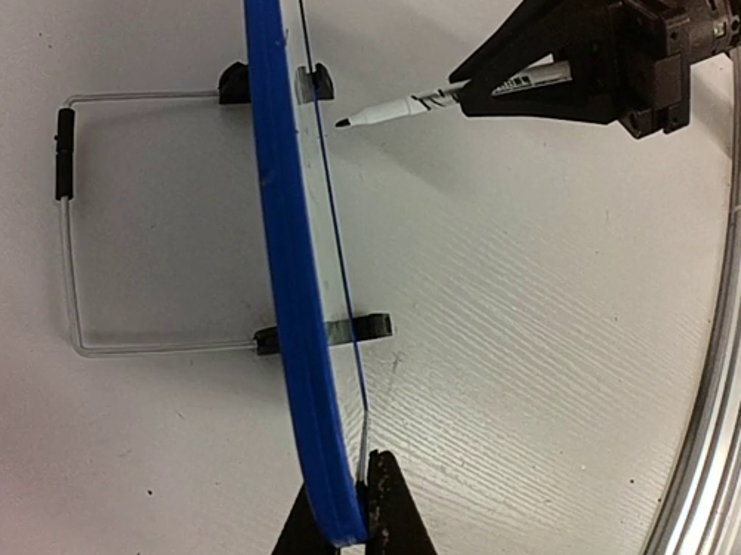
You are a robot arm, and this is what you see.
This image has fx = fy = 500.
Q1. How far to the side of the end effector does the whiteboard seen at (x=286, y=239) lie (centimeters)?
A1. left by 0.9

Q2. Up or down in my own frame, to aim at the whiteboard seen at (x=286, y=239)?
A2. up

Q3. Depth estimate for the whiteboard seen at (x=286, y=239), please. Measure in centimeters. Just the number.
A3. 6.0

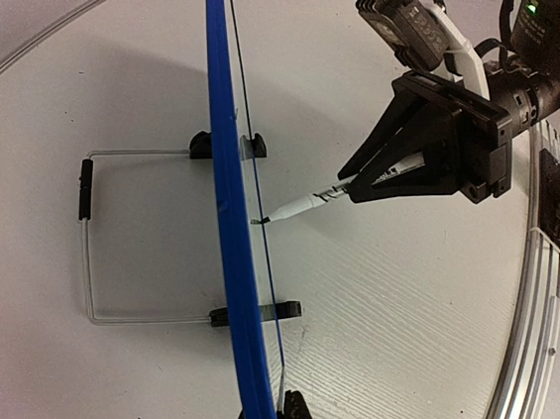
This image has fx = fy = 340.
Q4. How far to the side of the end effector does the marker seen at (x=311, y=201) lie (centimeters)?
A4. right by 2.1

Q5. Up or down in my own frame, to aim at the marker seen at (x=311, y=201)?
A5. up

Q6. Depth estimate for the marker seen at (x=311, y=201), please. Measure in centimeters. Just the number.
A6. 21.3

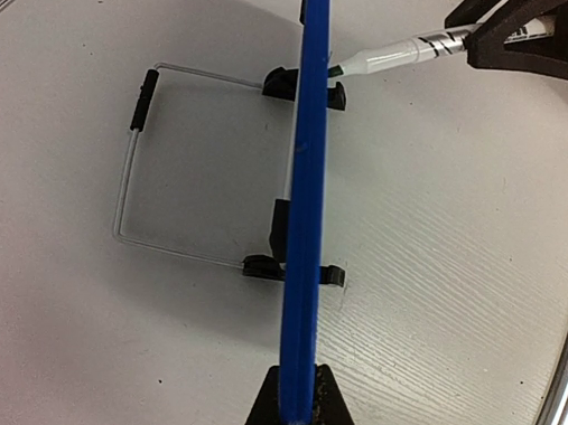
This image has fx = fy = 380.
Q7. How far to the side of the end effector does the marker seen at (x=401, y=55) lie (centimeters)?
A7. right by 3.4

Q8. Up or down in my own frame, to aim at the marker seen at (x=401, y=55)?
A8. up

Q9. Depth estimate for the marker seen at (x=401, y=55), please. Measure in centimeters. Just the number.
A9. 12.4

